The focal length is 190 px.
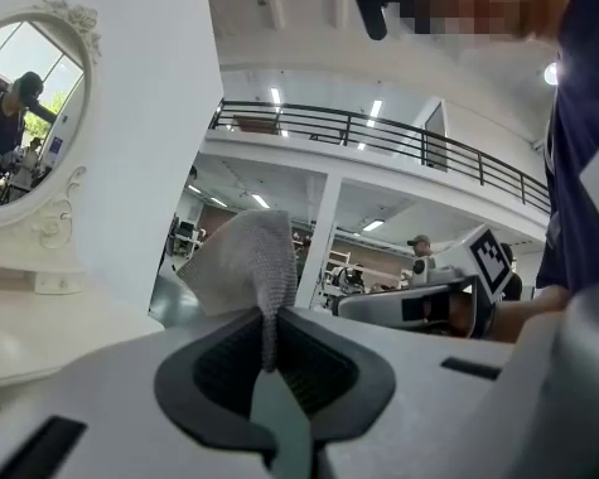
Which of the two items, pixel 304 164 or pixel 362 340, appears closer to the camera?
pixel 362 340

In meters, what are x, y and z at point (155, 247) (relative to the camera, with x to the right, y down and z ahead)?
(-0.768, 0.065, 0.854)

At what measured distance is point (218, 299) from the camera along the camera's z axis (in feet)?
0.394

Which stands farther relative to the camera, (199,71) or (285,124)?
(285,124)

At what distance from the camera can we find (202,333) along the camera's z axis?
7.5 centimetres

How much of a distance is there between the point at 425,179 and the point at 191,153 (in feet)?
9.472

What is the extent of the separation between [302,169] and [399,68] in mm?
2720

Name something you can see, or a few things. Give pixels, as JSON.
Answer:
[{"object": "cloth", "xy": [244, 262]}]

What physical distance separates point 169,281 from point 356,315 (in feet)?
10.767

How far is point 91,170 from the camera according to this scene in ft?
1.267

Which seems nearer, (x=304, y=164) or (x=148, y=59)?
(x=148, y=59)

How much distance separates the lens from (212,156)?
282.7cm

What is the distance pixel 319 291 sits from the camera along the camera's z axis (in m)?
2.674

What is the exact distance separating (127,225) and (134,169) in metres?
0.250

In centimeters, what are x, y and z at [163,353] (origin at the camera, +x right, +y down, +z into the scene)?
(-4.9, 4.6, 5.7)

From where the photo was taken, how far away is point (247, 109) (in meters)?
2.888

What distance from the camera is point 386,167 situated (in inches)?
96.14

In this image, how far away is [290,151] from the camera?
2.591m
